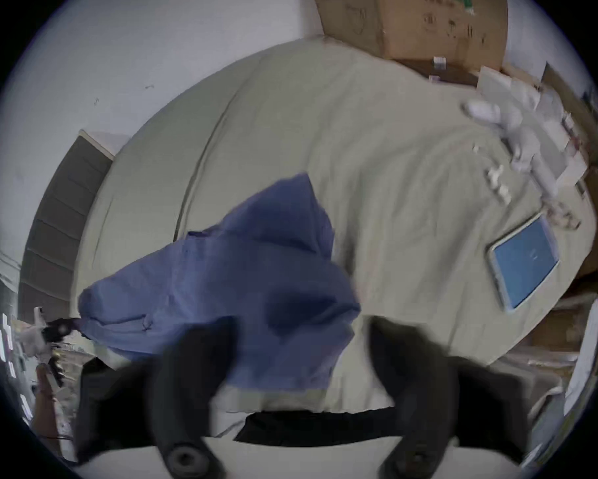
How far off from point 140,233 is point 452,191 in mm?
483

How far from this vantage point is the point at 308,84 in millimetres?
298

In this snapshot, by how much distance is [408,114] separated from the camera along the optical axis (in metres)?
0.207

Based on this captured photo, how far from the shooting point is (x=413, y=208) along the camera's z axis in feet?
0.533

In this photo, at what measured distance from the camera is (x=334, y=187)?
0.633 ft

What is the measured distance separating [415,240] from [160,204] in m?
0.386

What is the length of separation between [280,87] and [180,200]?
1.024 feet

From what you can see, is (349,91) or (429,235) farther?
(349,91)

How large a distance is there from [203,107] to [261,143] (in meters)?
0.353

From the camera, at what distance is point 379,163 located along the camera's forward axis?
0.621 ft

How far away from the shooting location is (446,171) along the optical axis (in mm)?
164

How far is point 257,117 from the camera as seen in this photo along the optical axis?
0.937 ft

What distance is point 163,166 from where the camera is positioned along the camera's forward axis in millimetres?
334

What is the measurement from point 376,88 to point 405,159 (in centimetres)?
19.3

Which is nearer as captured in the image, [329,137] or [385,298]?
[385,298]

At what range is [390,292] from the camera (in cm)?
14.4

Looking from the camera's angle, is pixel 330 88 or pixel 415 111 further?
pixel 330 88

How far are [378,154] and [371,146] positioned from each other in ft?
0.050

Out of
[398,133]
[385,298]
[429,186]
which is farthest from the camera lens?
[398,133]

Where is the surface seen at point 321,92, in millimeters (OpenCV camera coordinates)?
(40, -270, 273)

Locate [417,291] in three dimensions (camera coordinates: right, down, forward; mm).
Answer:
(103, 45, 138)

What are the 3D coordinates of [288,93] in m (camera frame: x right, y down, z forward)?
(-0.022, -0.291, 0.299)

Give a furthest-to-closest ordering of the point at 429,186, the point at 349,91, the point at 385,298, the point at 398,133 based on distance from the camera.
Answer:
the point at 349,91 → the point at 398,133 → the point at 429,186 → the point at 385,298
